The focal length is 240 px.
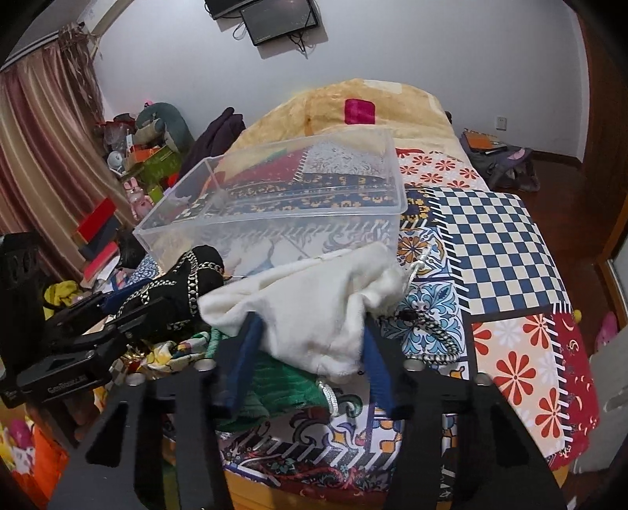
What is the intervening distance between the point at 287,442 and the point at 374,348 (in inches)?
3.69

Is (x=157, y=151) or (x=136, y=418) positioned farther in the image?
(x=157, y=151)

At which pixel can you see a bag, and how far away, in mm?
[499, 157], 850 mm

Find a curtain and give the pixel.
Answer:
[35,188]

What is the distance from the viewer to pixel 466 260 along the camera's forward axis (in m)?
0.181

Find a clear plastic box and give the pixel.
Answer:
[275, 204]

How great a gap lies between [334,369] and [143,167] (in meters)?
1.751

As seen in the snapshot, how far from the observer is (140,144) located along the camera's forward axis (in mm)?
1377

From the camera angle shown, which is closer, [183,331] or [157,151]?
[183,331]

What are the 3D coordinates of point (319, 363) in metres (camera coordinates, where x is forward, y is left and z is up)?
(0.106, -0.006, -0.048)

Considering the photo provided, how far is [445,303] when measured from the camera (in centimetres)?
16.2

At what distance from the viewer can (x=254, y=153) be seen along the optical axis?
0.288 m

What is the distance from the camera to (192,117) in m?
1.431

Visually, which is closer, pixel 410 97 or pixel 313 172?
pixel 313 172

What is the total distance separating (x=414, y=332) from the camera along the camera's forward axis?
6.05 inches

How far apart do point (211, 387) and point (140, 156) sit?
177.0 cm

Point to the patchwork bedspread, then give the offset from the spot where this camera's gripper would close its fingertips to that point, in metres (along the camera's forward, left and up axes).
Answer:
[491, 243], offset (0.055, -0.176, 0.053)

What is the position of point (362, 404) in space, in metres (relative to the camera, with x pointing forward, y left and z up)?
(0.128, -0.034, -0.089)

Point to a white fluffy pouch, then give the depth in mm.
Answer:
[310,306], 111 mm

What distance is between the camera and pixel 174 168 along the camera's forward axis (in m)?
1.476

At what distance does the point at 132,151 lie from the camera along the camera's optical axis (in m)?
1.306

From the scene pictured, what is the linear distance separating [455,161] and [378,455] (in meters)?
0.481
